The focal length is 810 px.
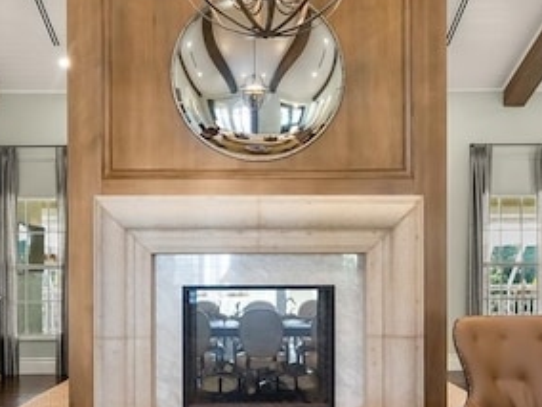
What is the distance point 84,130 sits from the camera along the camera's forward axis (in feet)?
15.0

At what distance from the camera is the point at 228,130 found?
453 cm

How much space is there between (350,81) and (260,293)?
1320mm

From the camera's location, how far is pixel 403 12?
15.4ft

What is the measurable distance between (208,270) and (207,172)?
55 centimetres

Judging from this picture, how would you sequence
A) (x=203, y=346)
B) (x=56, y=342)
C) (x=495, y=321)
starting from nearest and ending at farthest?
(x=495, y=321) < (x=203, y=346) < (x=56, y=342)

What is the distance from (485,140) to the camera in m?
9.74

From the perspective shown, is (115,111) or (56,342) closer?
(115,111)

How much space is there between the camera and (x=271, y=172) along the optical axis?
4.64m

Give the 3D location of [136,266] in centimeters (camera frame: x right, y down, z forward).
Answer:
(-75, 35, 453)

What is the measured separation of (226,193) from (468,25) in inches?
183

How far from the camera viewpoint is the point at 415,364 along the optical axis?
4.56 metres

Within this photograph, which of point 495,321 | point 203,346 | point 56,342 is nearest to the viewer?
point 495,321

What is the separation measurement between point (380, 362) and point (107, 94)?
7.09 feet

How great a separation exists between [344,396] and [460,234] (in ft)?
18.0

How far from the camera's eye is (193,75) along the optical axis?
4543 mm

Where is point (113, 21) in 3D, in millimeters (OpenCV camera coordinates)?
(-906, -1043, 4640)

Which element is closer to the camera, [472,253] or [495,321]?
[495,321]

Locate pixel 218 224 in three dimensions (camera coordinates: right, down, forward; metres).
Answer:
(-0.29, 0.12, 4.50)

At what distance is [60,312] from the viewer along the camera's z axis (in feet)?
29.9

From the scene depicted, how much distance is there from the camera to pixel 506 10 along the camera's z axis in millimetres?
7946

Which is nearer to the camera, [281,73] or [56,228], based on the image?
[281,73]

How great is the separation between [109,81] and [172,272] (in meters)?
1.15
